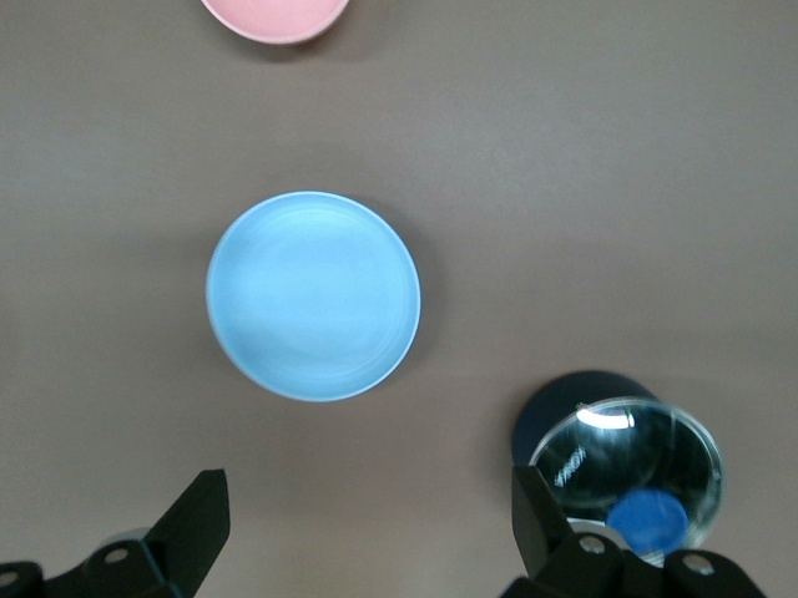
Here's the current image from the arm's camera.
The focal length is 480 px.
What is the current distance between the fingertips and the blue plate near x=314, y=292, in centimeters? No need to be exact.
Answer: 31 cm.
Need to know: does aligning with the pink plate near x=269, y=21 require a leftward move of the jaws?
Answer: Yes.
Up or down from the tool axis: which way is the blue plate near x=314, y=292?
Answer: Up.
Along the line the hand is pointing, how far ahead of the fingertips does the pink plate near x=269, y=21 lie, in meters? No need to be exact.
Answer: 0.28 m.
